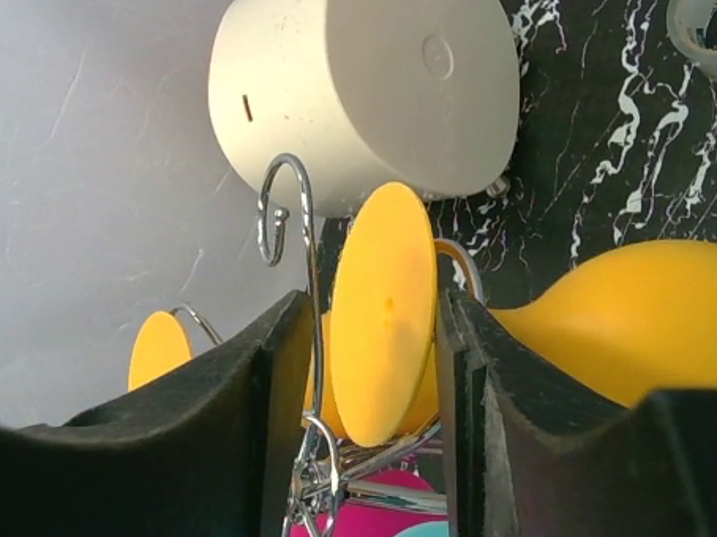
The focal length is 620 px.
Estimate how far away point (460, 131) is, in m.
0.525
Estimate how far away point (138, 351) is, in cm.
31.5
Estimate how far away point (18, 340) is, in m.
0.646
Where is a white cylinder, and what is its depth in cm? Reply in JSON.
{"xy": [365, 62], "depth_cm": 45.4}
